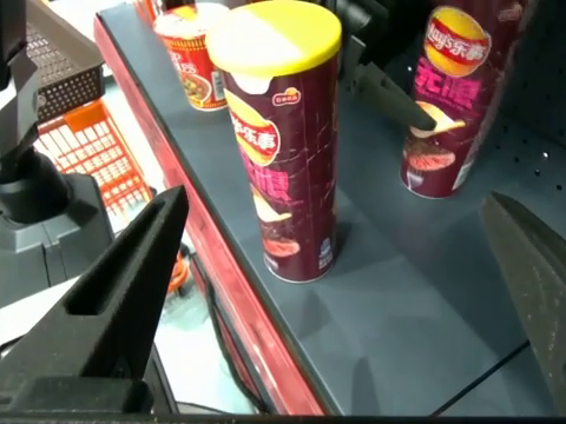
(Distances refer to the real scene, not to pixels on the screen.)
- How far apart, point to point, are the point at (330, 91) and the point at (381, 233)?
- 198 millimetres.
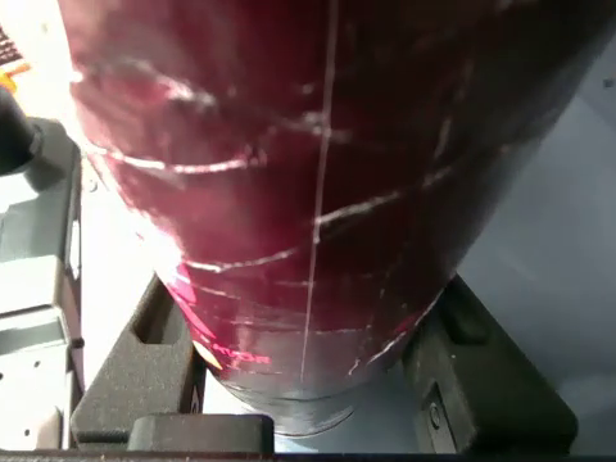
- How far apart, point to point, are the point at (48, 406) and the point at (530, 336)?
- 337 millimetres.
